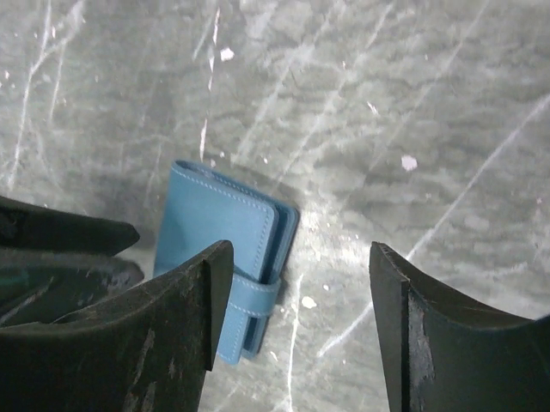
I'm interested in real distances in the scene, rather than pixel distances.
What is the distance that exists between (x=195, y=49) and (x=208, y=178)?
72 mm

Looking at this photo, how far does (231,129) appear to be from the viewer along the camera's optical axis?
0.211m

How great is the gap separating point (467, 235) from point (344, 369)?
4.05 inches

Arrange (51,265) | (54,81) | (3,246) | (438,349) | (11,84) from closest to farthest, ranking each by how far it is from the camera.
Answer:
(438,349)
(51,265)
(3,246)
(54,81)
(11,84)

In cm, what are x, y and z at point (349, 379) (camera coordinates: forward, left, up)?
(20.5, -4.2, -9.7)

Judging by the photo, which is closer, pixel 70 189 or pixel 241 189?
pixel 241 189

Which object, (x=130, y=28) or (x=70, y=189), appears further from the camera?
(x=70, y=189)

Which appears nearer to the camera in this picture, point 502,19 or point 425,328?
point 425,328

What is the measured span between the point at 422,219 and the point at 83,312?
5.41 inches

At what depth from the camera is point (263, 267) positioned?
0.202 metres

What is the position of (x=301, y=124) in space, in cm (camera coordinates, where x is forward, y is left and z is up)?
(18.9, -1.4, 4.2)

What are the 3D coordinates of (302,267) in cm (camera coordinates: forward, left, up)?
(20.5, -1.5, -3.4)

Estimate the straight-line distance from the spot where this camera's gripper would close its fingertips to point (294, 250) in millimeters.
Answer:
57

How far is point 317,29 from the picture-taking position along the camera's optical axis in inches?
6.87

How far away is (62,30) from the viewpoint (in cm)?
26.4

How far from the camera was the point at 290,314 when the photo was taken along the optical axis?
0.216m

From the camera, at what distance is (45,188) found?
31.2cm

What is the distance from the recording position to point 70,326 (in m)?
0.070

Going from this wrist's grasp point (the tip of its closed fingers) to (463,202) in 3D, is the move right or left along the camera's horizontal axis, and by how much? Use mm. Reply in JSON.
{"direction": "right", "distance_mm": 72}

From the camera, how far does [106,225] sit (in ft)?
0.805

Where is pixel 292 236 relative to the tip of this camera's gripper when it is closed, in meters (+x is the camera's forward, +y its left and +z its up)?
(0.055, 0.001, 0.001)

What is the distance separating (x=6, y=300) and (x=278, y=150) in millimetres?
141

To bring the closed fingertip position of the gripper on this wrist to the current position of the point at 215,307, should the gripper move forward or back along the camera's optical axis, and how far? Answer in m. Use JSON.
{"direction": "back", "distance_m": 0.024}

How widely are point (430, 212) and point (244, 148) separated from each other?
10.4 centimetres

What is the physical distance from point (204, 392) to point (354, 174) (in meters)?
0.114

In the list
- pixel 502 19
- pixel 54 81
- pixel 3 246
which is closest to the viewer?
pixel 502 19

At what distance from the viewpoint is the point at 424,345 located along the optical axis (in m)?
0.072
